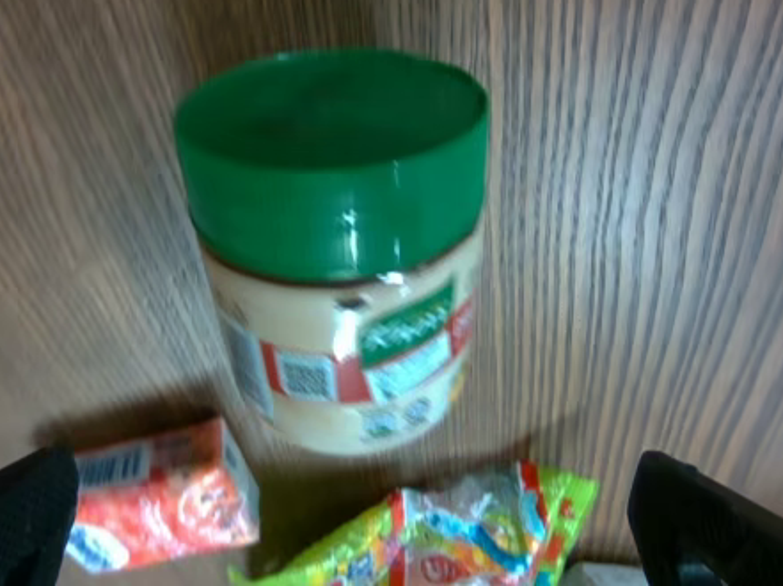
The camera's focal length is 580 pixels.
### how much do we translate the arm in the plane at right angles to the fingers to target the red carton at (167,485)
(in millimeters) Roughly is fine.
left: 66, down: 84

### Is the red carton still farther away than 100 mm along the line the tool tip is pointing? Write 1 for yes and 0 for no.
0

